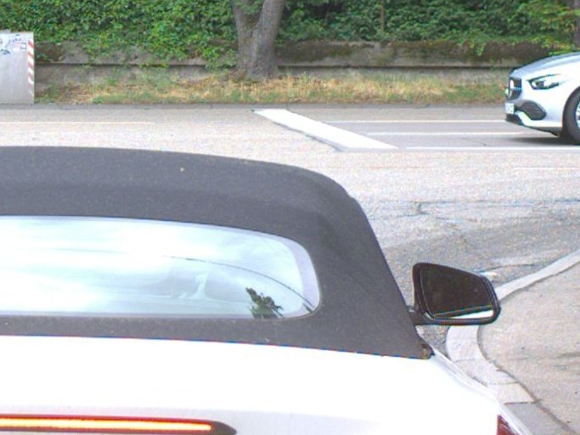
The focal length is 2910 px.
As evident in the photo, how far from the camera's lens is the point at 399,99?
39458 mm

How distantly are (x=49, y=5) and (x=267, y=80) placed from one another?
3326mm

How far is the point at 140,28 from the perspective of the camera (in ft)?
135

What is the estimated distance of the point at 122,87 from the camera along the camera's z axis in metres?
40.1

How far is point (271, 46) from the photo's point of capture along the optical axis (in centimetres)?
4030

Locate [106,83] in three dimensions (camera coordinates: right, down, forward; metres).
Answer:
(-2.56, -1.86, 40.56)

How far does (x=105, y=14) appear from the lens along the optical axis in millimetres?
41103

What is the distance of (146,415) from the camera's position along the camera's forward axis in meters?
4.83

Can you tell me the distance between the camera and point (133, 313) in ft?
17.5

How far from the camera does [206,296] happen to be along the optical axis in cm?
480

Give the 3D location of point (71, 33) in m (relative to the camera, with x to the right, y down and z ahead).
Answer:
(-3.07, -2.58, 40.89)

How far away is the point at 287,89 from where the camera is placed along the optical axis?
130 feet

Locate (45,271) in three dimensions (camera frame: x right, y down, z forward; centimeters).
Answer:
(-45, 10, 539)
